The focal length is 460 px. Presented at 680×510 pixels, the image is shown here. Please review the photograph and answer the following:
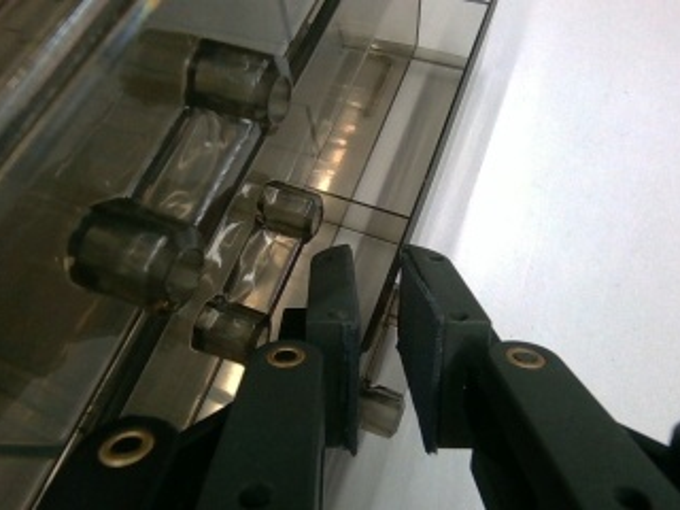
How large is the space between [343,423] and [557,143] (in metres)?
0.125

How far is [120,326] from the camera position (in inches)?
2.24

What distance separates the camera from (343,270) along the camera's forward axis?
0.312 ft

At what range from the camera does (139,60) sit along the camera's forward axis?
48 millimetres

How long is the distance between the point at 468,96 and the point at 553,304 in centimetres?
7.9

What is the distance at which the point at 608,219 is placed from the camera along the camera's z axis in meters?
0.143

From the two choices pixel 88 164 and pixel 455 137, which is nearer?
pixel 88 164

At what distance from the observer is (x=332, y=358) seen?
7.6 cm

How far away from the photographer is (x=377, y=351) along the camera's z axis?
0.117m

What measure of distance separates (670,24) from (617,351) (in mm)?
129

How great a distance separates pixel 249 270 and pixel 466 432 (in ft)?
0.153

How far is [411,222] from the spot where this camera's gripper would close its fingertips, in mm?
37

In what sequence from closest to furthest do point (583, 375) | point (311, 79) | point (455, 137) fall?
1. point (311, 79)
2. point (583, 375)
3. point (455, 137)

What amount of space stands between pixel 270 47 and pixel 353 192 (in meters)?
0.079

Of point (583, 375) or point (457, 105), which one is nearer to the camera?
point (583, 375)

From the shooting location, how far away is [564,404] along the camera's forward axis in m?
0.058

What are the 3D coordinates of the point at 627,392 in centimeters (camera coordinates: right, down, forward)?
(7.7, 3.7, 12.4)

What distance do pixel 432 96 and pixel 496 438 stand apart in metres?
0.132

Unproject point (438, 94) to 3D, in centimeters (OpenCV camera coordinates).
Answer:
(3.6, -5.8, 16.7)

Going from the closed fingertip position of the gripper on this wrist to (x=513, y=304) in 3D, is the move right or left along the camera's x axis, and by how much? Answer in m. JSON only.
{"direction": "right", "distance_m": 0.042}

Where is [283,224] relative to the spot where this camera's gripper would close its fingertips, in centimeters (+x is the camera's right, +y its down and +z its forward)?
(-1.9, -1.3, -2.7)

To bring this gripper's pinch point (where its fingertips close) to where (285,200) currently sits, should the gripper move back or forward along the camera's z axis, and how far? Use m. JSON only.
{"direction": "back", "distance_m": 0.027}

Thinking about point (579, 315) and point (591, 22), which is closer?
point (579, 315)

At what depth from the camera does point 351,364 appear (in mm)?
77

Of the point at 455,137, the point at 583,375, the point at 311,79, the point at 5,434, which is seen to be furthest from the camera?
the point at 455,137

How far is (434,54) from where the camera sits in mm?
175

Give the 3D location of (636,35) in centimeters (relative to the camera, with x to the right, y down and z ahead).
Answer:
(11.0, -8.2, 17.1)
